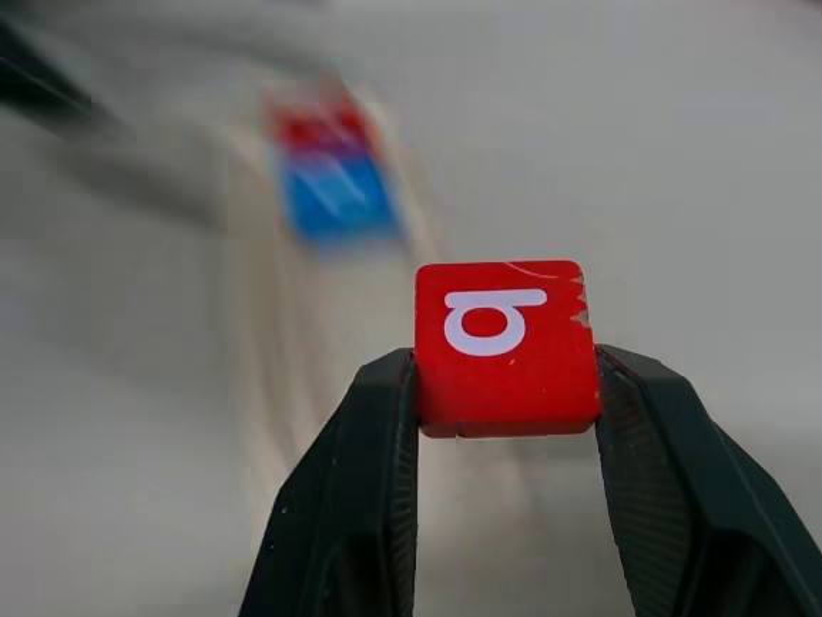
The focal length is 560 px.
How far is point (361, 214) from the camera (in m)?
0.175
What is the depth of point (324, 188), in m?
0.179
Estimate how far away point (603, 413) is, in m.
0.090
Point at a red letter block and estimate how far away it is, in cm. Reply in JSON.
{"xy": [505, 349], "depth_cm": 9.2}
